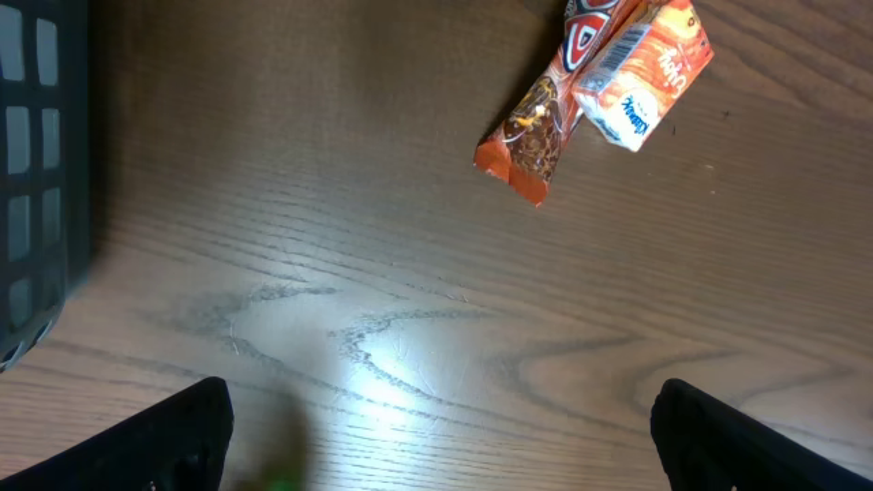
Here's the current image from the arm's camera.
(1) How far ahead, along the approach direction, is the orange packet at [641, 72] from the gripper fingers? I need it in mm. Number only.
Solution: 180
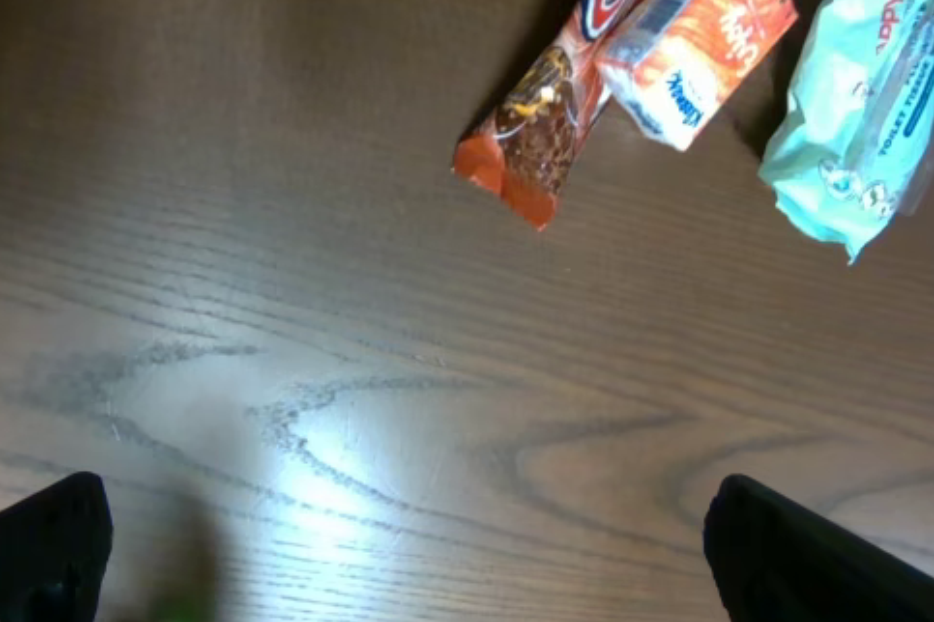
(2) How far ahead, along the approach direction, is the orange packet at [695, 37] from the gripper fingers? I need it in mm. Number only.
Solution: 181
